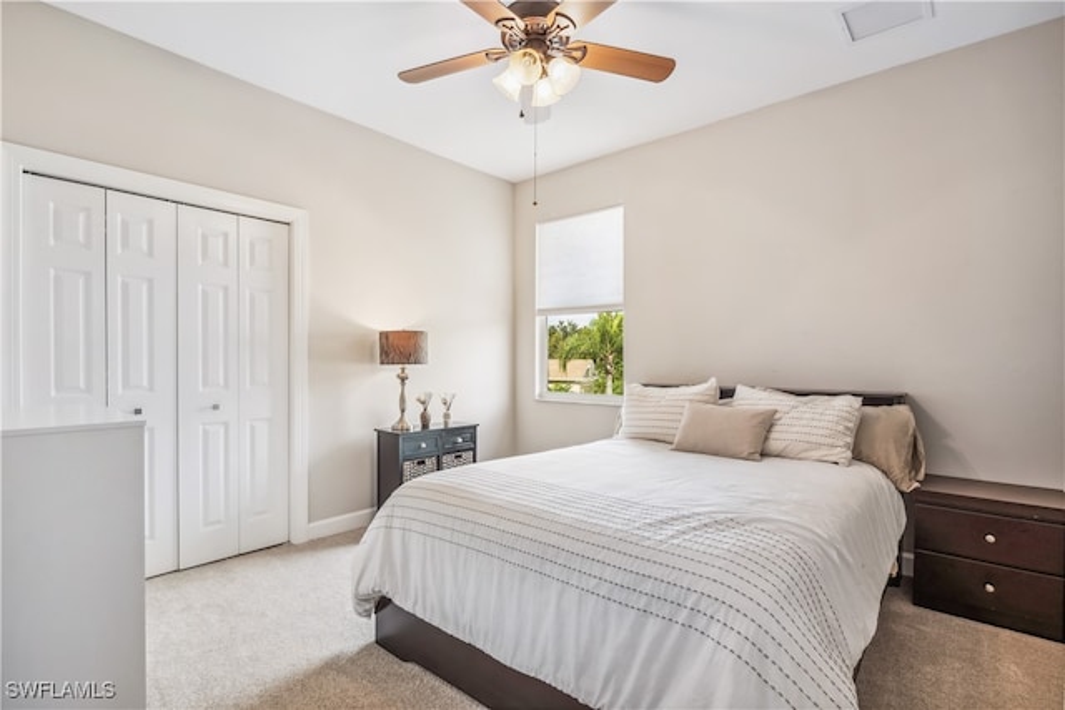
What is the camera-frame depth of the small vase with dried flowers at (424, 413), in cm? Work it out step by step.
Opposite edges: (424, 392), (424, 430)
True span across the view ≈ 27.3 cm
Span in pixels = 430 − 392 = 38 px
Focal length ≈ 550 px
Distance from the camera = focal length × true span / span in pixels = 550 × 27.3 / 38 = 395.1 cm
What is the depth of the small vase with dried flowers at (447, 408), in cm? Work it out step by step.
Opposite edges: (448, 393), (443, 426)
True span across the view ≈ 25.7 cm
Span in pixels = √((448 − 443)² + (426 − 393)²) = 33 px
Distance from the camera = focal length × true span / span in pixels = 550 × 25.7 / 33 = 428.3 cm
